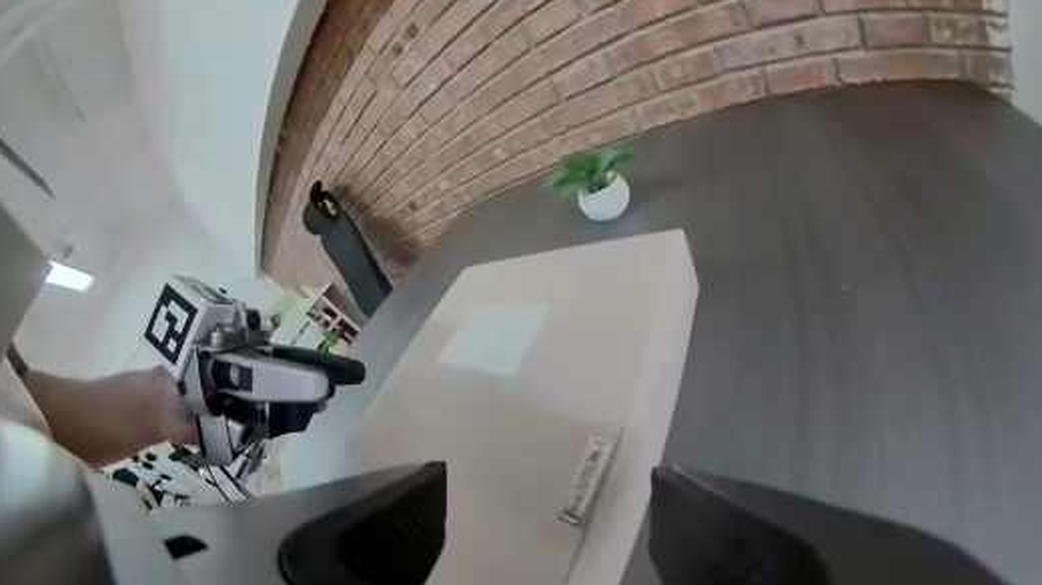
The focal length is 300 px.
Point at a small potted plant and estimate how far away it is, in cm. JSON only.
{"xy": [588, 175], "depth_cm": 31.7}
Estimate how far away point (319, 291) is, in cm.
210.5
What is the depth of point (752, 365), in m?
0.161
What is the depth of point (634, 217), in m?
0.338
